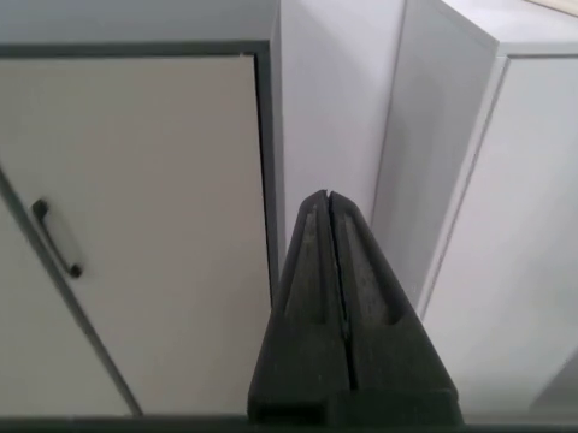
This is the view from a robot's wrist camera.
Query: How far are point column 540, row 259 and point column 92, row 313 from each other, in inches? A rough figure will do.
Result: 21 inches.
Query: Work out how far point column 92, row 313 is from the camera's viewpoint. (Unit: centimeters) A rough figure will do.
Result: 51 centimeters.
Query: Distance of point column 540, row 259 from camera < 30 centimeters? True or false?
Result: False.
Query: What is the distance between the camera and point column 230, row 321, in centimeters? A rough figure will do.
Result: 51 centimeters.
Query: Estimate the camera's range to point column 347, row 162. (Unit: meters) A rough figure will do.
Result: 0.69 meters.
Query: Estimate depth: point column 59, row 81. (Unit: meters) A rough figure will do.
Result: 0.31 meters.
